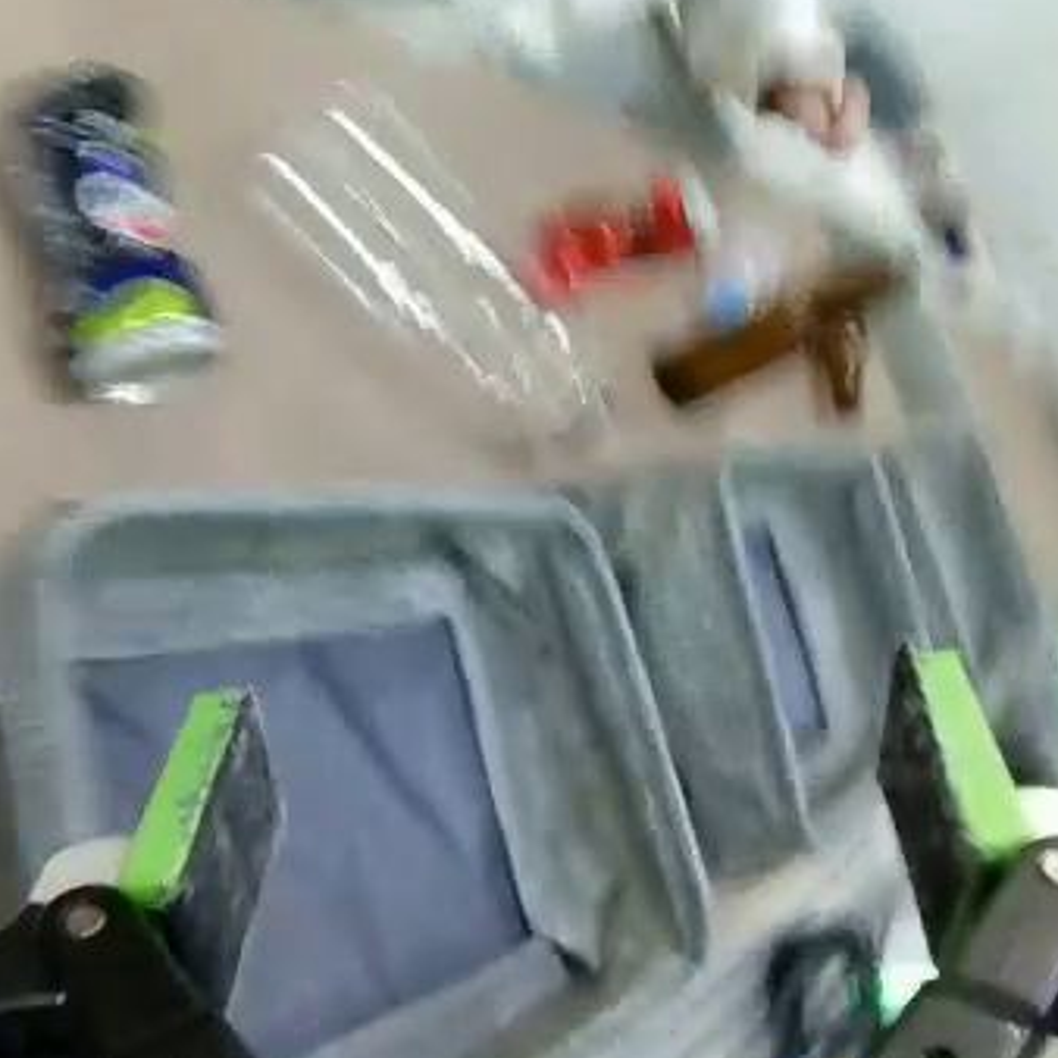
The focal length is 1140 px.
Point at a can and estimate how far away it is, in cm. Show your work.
Pixel: (79, 161)
Opposite edges: (56, 79), (157, 398)
Span in the image = √((157 − 56)² + (398 − 79)²) = 335 px
True span ≈ 13.5 cm
Depth = focal length × true span ÷ span in the image = 1140 × 13.5 ÷ 335 = 45.9 cm
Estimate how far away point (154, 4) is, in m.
0.575
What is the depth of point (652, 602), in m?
0.525
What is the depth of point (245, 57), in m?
0.608
